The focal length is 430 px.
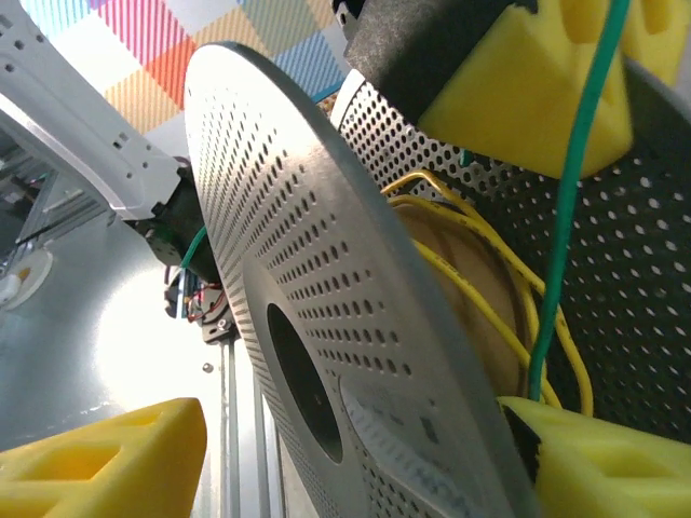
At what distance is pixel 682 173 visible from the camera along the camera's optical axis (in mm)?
78

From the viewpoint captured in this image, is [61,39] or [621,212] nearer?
[621,212]

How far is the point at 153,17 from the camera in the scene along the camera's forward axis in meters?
0.591

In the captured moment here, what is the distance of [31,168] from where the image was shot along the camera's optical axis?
42.79 inches

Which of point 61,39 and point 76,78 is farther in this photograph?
point 61,39

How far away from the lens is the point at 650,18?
0.289 feet

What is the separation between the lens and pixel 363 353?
0.230 feet

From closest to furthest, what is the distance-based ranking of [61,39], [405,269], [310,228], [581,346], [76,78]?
[405,269] < [310,228] < [581,346] < [76,78] < [61,39]

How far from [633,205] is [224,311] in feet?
1.493

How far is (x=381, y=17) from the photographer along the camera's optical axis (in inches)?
3.84

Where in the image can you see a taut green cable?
(567,216)

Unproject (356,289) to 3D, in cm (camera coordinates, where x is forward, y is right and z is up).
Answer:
(6.5, 0.3, -0.4)

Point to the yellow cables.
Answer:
[484,305]

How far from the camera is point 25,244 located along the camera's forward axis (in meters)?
0.872

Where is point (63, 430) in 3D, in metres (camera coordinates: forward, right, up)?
(0.509, -0.336, -0.206)

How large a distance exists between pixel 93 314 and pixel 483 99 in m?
0.673

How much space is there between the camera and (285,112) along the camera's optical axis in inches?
2.66

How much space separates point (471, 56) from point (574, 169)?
29 mm

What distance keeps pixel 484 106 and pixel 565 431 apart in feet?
0.205
